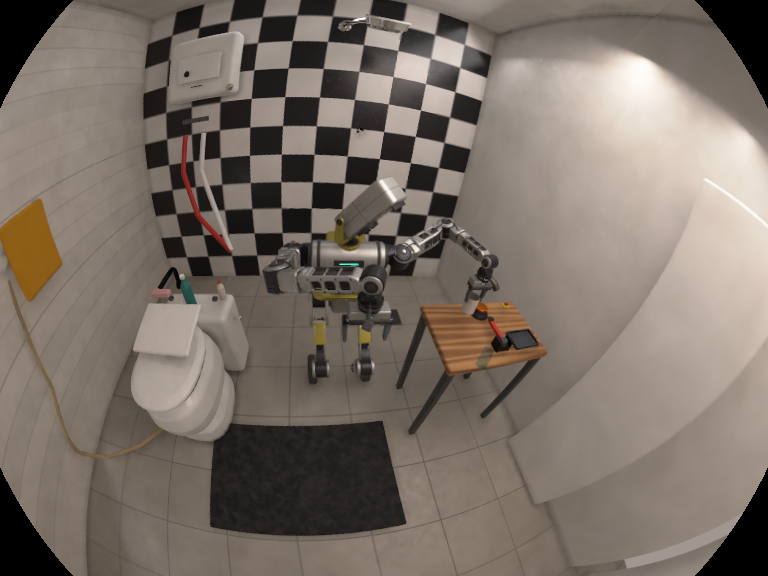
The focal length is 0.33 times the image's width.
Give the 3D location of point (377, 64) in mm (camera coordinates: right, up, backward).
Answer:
(-52, 1777, -1485)

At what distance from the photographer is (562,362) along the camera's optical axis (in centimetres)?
120.1

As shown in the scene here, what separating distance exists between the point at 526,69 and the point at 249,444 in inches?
124.24

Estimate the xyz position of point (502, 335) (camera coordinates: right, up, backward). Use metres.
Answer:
(0.560, -0.224, -1.106)

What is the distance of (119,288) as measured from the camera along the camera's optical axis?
129.1 cm

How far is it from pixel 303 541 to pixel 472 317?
153.2 centimetres

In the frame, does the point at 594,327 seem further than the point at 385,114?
No

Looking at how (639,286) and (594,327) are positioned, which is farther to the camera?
(594,327)

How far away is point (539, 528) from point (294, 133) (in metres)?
3.393

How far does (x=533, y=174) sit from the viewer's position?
1388mm

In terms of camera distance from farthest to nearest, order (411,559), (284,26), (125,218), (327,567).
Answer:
(125,218)
(284,26)
(411,559)
(327,567)

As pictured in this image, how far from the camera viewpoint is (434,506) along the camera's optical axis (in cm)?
107.4

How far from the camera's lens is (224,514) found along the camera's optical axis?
796 mm

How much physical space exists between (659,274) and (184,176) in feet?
9.914

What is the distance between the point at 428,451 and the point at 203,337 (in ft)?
4.860

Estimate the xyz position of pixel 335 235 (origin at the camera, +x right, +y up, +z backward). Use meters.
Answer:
(-0.178, 0.192, -0.912)

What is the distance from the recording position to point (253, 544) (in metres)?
0.719

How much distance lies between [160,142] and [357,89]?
1816 mm

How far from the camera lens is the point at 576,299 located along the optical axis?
3.718 ft

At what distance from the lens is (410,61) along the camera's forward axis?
149.7 centimetres

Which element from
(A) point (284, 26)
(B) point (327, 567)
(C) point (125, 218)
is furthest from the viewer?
(C) point (125, 218)

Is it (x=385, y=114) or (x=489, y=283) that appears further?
(x=385, y=114)

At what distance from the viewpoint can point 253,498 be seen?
93.2 cm
